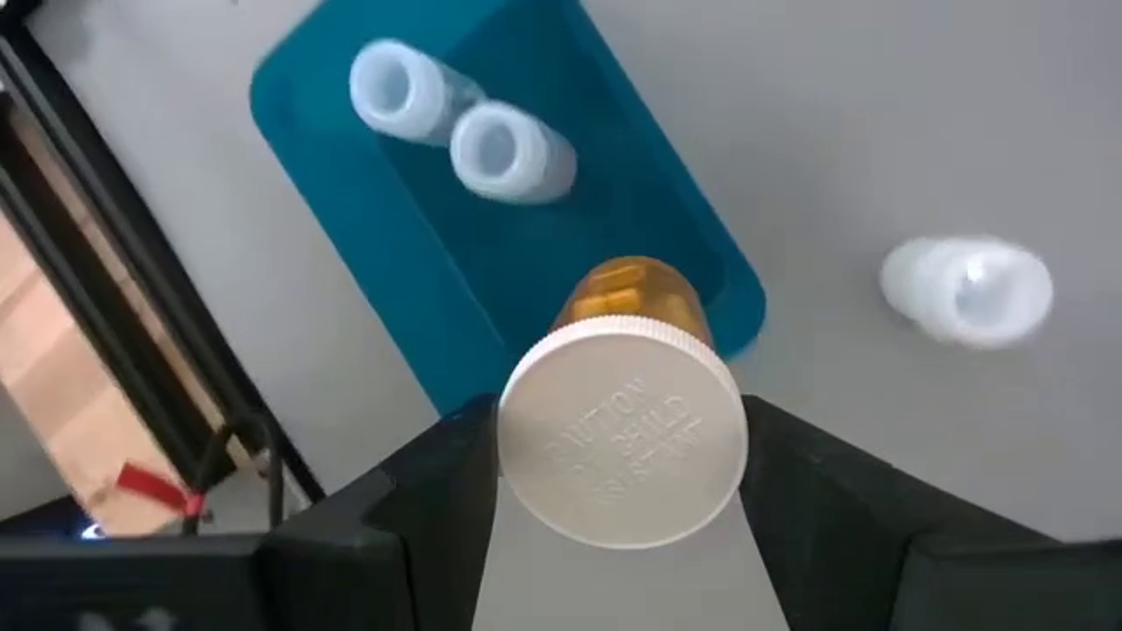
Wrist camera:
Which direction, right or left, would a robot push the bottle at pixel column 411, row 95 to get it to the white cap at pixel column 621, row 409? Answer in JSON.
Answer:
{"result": "right"}
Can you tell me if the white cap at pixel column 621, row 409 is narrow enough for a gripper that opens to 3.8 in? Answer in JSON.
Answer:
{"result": true}
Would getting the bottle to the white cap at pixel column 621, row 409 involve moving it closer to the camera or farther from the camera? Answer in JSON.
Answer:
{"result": "closer"}
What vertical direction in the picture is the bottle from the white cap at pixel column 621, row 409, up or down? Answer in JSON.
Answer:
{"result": "up"}
